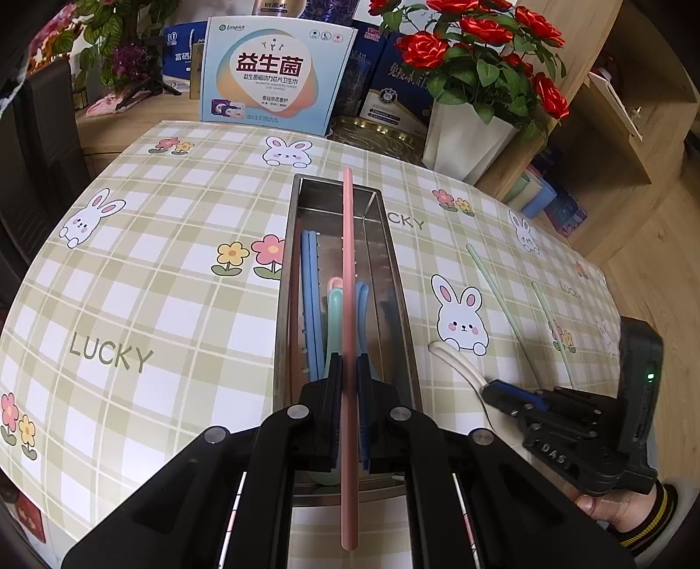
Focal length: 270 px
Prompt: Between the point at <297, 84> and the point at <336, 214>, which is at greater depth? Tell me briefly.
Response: Probably the point at <297, 84>.

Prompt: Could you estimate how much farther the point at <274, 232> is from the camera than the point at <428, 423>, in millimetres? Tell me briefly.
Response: Just about 192 millimetres.

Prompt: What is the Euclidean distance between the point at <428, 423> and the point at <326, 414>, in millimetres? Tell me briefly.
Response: ~32 millimetres

